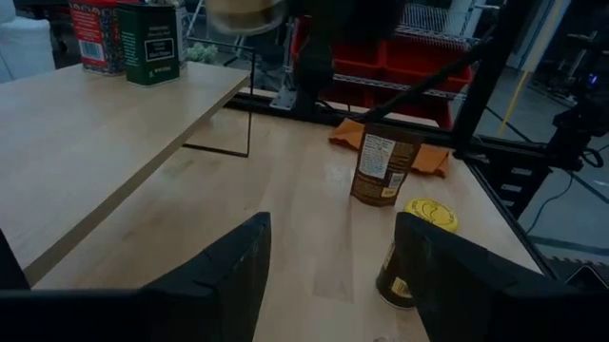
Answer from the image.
Q1. In the camera frame (x right, y down, z forward), what are the coordinates of the brown packet if the origin is placed at the point where the gripper's fingertips meet? Use cm.
A1. 10.5, -5.6, 31.1

Q2. Please determine the vector pointing from the gripper's fingertips to the yellow lid, with components in cm along the camera axes (x right, y down, z forward).
A2. 9.7, 1.3, 17.1

